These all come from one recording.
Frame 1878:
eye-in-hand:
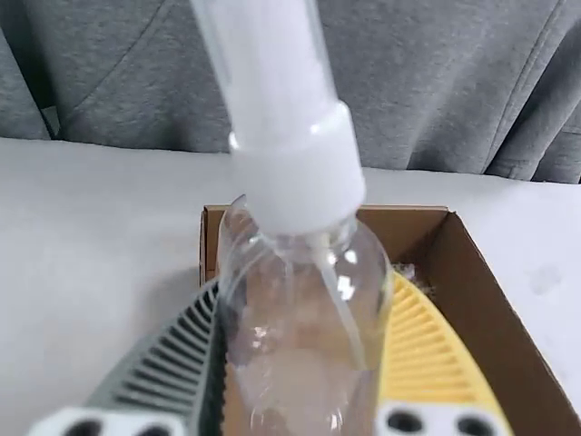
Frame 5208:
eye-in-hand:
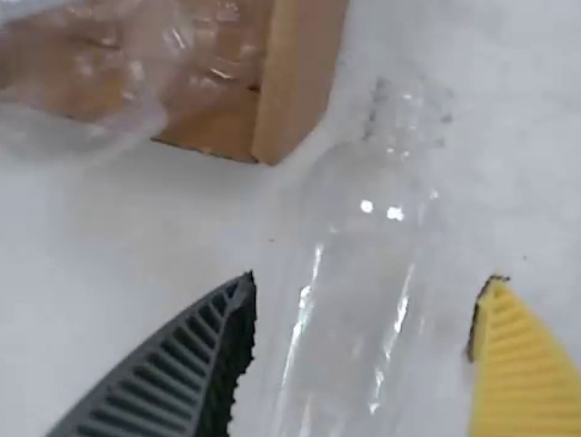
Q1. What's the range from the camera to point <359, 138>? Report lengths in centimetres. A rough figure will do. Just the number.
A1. 17

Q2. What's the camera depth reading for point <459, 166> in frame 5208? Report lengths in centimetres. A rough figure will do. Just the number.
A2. 16

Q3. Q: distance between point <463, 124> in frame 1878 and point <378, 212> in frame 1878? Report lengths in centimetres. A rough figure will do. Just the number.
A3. 15

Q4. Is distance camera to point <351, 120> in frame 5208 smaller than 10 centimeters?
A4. No.

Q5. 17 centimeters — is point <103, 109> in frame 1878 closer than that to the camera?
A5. No.

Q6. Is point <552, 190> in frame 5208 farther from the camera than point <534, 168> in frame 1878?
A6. No.

